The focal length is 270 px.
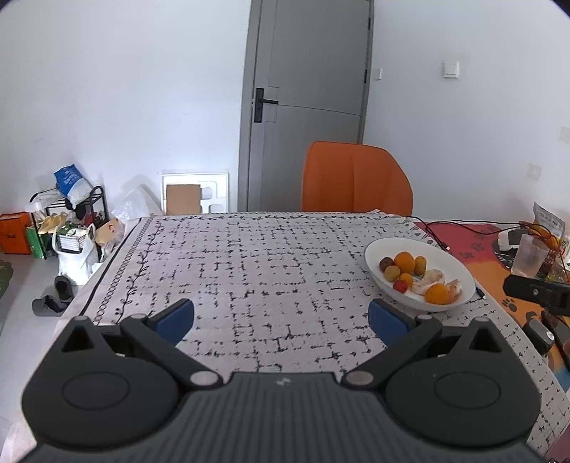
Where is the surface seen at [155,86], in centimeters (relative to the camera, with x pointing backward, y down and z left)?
(-136.8, -98.1, 82.8)

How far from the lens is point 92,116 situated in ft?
4.36

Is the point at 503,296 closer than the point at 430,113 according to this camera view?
Yes

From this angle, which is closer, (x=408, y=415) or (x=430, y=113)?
(x=408, y=415)

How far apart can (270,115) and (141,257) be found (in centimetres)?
146.9

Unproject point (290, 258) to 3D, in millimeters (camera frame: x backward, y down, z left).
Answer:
(-453, 34, -13)

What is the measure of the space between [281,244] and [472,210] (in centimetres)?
92.6

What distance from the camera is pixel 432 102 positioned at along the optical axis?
1.06m

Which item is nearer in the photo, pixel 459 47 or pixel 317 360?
pixel 317 360

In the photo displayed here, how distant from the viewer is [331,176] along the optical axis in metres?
0.88

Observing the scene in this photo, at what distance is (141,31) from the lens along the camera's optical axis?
114.9 cm

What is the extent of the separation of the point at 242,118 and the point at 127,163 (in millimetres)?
851

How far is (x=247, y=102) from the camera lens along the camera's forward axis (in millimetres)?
1541

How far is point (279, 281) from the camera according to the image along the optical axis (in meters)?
0.39

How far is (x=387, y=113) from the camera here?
146.7 cm

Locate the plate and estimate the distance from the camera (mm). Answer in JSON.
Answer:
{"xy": [384, 249], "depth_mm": 460}

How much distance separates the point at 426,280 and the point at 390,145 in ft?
4.36

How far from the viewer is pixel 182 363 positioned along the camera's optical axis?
0.06 m
